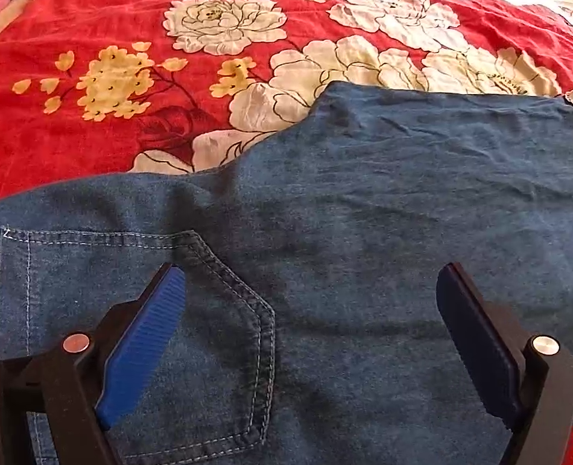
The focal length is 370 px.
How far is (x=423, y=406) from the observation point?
0.453 ft

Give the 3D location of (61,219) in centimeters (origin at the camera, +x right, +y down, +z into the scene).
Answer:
(-10.2, -0.2, 14.7)

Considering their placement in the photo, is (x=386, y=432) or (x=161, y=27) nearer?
(x=386, y=432)

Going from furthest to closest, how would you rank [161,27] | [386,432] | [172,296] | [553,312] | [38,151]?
[161,27] → [38,151] → [553,312] → [386,432] → [172,296]

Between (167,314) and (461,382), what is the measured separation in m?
0.123

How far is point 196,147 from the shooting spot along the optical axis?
20.8cm

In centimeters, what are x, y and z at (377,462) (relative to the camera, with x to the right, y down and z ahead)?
(3.4, 9.3, 12.4)

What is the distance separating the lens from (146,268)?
0.150m

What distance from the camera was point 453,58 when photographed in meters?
0.289

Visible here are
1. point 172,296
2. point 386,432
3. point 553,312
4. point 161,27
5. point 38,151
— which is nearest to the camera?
point 172,296

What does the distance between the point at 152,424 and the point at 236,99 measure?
0.651 feet

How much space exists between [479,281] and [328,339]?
78 millimetres

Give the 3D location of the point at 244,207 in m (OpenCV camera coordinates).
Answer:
(-0.018, -0.011, 0.163)

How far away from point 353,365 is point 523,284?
0.317 ft

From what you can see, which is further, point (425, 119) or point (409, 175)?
point (425, 119)

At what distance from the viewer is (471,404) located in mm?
138

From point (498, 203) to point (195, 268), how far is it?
0.160 m

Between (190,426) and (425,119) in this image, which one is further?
(425,119)

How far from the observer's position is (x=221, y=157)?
20.6cm

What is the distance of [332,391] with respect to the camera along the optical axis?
0.137 meters

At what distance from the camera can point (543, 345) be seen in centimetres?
6.8

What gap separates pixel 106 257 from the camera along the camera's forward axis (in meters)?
0.147

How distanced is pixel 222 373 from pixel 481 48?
0.379 meters
